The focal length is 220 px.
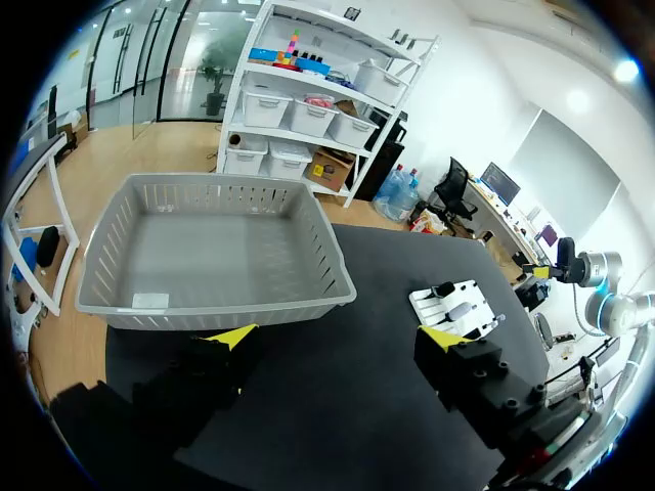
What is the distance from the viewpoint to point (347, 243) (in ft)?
1.450

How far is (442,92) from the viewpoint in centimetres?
161.7

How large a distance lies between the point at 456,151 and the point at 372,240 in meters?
2.605

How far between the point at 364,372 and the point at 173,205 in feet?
1.340

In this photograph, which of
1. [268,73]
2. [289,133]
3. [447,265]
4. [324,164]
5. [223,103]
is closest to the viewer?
[447,265]

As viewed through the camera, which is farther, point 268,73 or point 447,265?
point 268,73

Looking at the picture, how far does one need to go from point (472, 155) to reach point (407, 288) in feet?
9.549

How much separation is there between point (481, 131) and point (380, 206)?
1.821 meters

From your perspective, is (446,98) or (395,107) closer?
(395,107)

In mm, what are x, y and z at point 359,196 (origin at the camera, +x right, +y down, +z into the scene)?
(227, -543, 2173)

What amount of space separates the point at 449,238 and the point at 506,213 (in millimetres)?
2178

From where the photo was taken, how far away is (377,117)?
161.1 centimetres

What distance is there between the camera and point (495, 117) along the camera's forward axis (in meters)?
1.876

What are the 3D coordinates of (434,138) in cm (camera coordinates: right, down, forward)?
(111.1, -127.6, 206.3)

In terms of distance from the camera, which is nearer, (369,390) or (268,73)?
(369,390)

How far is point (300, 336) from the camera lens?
27.1 centimetres

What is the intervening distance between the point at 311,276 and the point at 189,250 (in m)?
0.202

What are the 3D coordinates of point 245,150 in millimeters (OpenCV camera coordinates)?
(-639, -681, 1280)

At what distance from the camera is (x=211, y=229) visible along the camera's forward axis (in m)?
0.322

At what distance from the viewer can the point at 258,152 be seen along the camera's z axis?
134.6cm

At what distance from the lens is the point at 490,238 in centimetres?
130.0

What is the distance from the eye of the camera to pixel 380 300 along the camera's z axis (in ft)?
1.214

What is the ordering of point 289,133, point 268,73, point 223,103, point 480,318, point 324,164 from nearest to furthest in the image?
point 480,318, point 268,73, point 289,133, point 324,164, point 223,103
